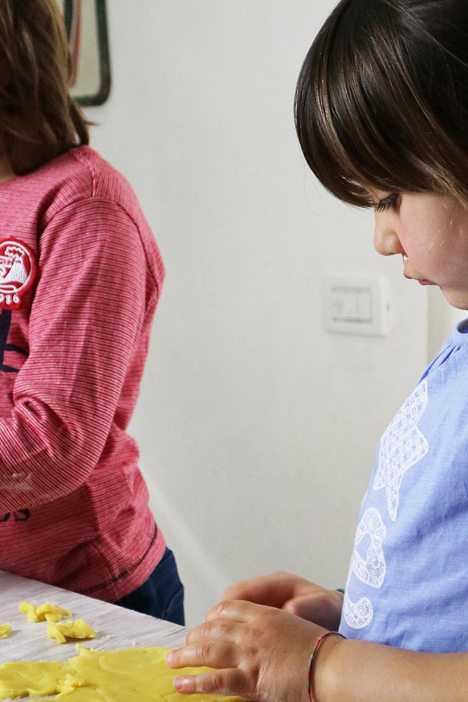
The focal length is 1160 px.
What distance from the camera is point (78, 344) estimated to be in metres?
1.10

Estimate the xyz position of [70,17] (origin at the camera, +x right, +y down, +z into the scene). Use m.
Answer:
(-0.35, -0.71, 2.51)

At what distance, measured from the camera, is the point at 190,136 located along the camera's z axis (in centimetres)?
228

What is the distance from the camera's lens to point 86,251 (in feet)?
3.70

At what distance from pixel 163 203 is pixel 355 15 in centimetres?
161

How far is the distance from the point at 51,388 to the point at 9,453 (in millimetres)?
71

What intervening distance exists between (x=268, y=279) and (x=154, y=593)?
101cm

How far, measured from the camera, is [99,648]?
2.99 ft

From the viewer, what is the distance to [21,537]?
1.17m

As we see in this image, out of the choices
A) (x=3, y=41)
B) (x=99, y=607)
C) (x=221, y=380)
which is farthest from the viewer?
(x=221, y=380)

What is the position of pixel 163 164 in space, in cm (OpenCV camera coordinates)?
(-14, -37, 235)

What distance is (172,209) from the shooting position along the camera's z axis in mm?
2342

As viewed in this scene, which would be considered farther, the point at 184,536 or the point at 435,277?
the point at 184,536

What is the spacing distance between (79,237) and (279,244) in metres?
1.04

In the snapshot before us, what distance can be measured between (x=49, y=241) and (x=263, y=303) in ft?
3.54

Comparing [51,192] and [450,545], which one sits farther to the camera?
[51,192]

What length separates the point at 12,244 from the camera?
1.16 metres

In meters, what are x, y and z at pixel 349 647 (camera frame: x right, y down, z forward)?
(0.08, 0.20, 0.76)

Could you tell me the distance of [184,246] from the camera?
2332 millimetres

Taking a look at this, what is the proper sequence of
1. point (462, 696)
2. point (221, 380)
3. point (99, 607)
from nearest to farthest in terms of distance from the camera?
point (462, 696) → point (99, 607) → point (221, 380)

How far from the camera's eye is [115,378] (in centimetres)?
112

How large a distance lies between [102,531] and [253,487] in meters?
1.10
